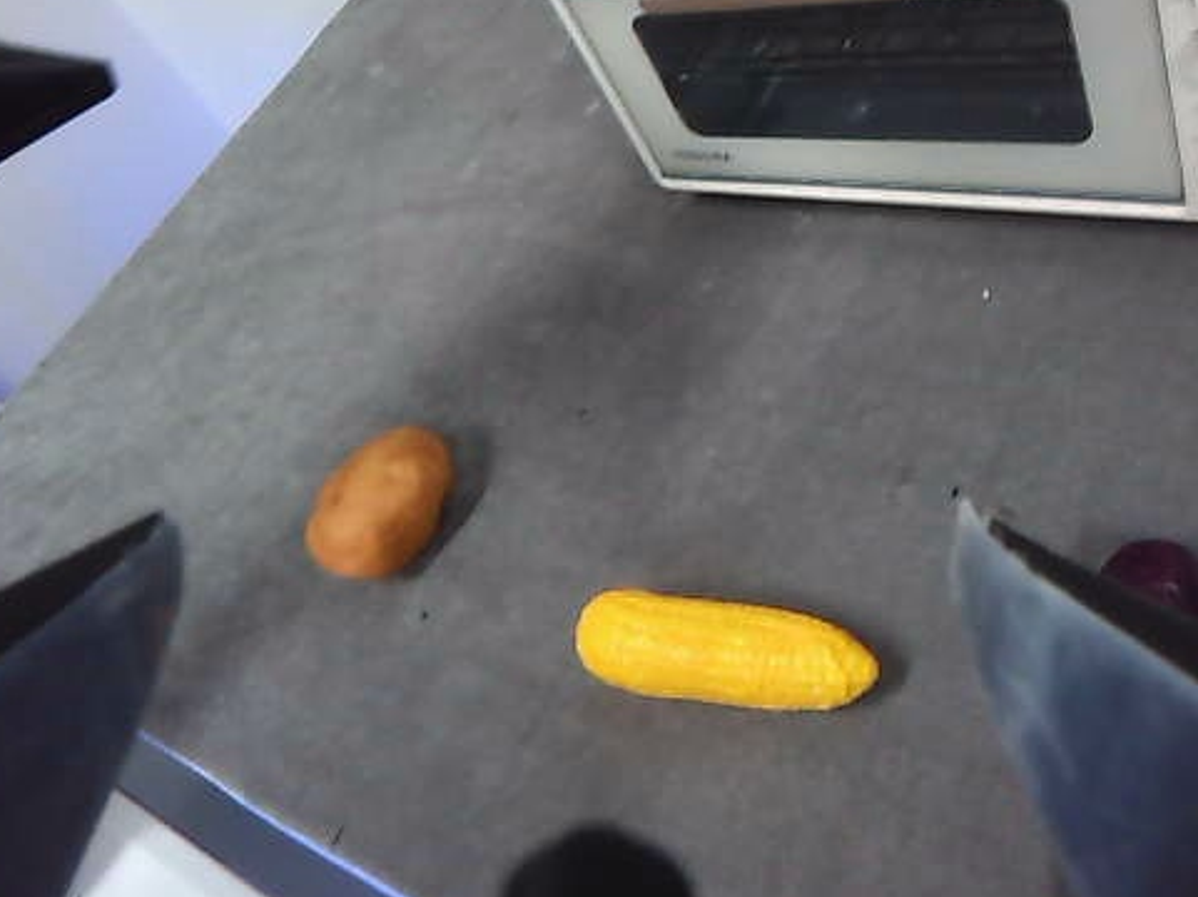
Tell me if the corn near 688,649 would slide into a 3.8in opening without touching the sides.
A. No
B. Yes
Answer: B
